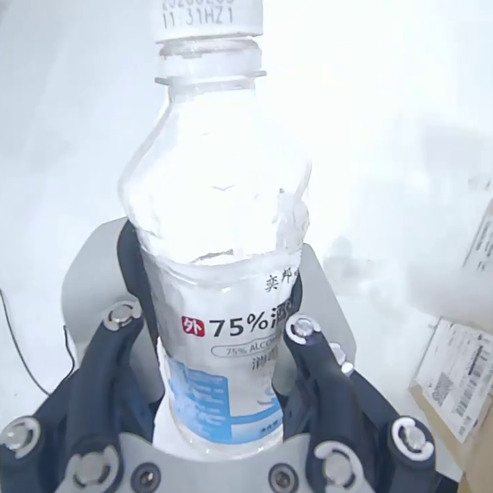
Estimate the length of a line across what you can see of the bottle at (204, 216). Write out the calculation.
Physical size ≈ 5.4 cm
Endpoints: (127, 214), (308, 221)
Size in the image = √((308 - 127)² + (221 - 214)²) = 181 px
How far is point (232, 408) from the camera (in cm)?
12.2
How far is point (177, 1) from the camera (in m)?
0.075
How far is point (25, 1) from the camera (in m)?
1.359
